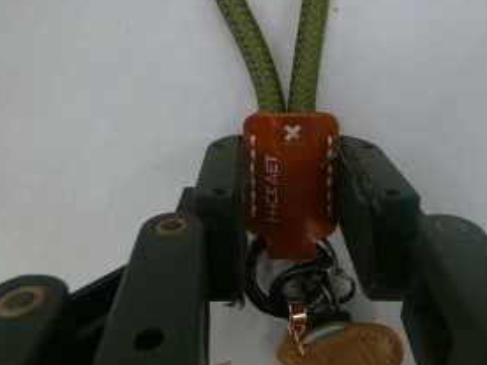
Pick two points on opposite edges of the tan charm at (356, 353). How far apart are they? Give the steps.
True size ≈ 3.7 cm
Endpoints: (277, 353), (403, 353)
Apparent size = 403 − 277 = 126 px
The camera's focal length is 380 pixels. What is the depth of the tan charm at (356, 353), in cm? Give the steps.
Distance = focal length × true size ÷ apparent size = 380 × 3.7 ÷ 126 = 11.2 cm
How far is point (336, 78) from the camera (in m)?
0.108
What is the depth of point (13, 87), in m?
0.107
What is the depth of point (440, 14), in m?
0.105
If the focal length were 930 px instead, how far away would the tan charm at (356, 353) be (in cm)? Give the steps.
Distance = focal length × true size ÷ apparent size = 930 × 3.7 ÷ 126 = 27.3 cm
